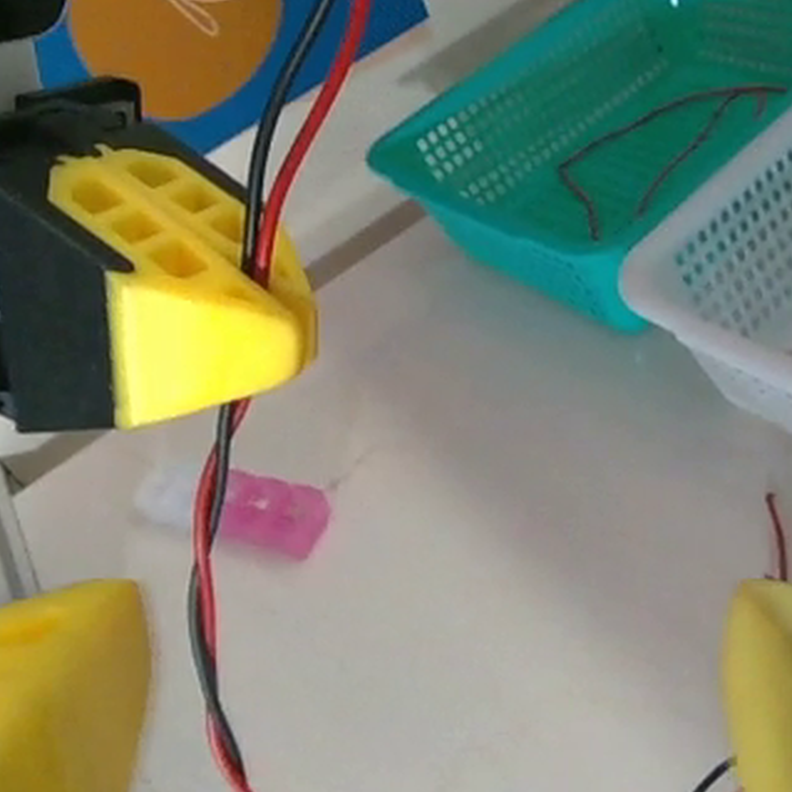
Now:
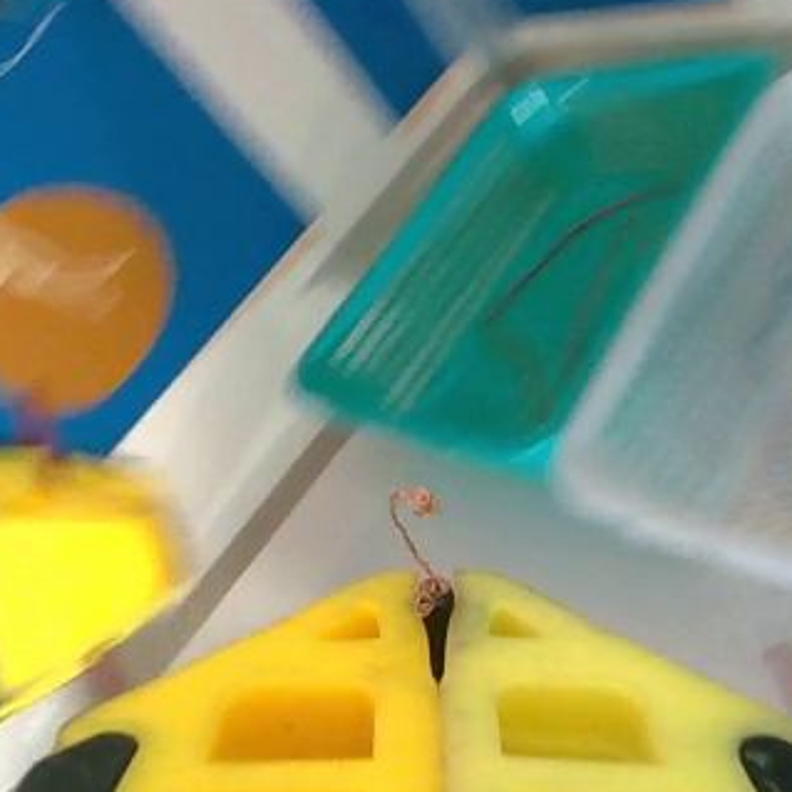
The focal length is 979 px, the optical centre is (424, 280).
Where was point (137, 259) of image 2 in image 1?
[245, 0]
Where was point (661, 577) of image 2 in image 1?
[674, 418]
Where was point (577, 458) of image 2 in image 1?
[638, 272]
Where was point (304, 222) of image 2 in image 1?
[413, 19]
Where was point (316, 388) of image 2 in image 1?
[386, 173]
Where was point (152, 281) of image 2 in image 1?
[256, 27]
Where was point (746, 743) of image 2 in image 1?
on the gripper
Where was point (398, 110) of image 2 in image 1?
out of view
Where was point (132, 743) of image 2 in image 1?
on the gripper
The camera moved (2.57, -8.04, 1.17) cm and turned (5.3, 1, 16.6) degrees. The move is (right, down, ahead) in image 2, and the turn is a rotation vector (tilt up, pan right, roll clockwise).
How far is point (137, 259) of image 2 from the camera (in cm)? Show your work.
Same point in image 1: (245, 0)
Lens distortion: small
Corrected for the turn = (245, 0) rotated by (-5.3, -1, -16.6) degrees = (172, 157)
Shift in y = 157 − 259 = -102 px
Pixels from centre = 157 − 280 = -123 px
Depth = (focal length × move down − pixels from centre × move ahead) / shift = (979 × (-8.04) − (-123) × 1.17) / (-102) = (-7871.16 − (-143.91)) / (-102) = -7727.25 / (-102) = 75.8 cm
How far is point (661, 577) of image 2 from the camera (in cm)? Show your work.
Same point in image 1: (674, 418)
Lens distortion: small
Corrected for the turn = (674, 418) rotated by (-5.3, -1, -16.6) degrees = (702, 434)
Shift in y = 434 − 577 = -143 px
Pixels from centre = 434 − 280 = 154 px
Depth = (focal length × move down − pixels from centre × move ahead) / shift = (979 × (-8.04) − 154 × 1.17) / (-143) = (-7871.16 − 180.18) / (-143) = -8051.34 / (-143) = 56.3 cm
